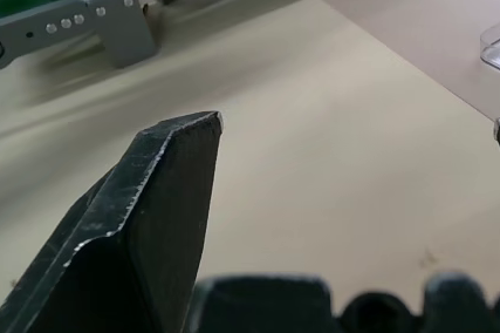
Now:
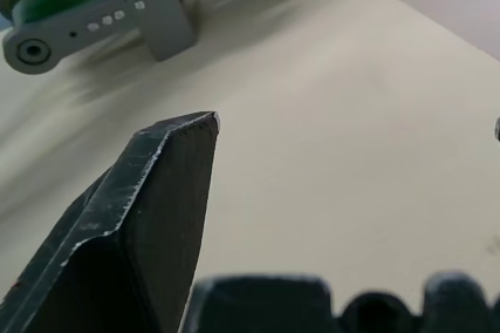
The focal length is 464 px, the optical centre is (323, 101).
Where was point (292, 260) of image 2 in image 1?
[231, 267]
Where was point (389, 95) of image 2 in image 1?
[340, 114]
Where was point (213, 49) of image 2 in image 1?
[174, 61]
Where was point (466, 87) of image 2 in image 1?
[414, 111]
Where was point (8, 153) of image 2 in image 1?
out of view
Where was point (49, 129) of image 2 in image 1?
out of view
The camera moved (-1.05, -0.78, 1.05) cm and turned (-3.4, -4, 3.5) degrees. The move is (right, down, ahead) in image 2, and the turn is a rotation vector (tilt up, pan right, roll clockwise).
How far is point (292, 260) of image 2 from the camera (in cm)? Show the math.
Match in image 1: (231, 267)
Lens distortion: small
With the camera's turn undone = (231, 267) rotated by (3.4, 4, -3.5) degrees = (275, 239)
Parallax in y = 239 − 260 = -21 px
Pixels from centre = 239 − 101 = 138 px
Depth = (focal length × move down − pixels from centre × move ahead) ÷ parallax = (464 × (-0.78) − 138 × 1.05) ÷ (-21) = (-361.92 − 144.9) ÷ (-21) = -506.82 ÷ (-21) = 24.1 cm
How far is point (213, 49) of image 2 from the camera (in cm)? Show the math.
Match in image 1: (174, 61)
Lens distortion: small
With the camera's turn undone = (174, 61) rotated by (3.4, 4, -3.5) degrees = (205, 42)
Parallax in x = 205 − 213 = -8 px, too small to triangulate
Estimated depth ≈ 42.1 cm
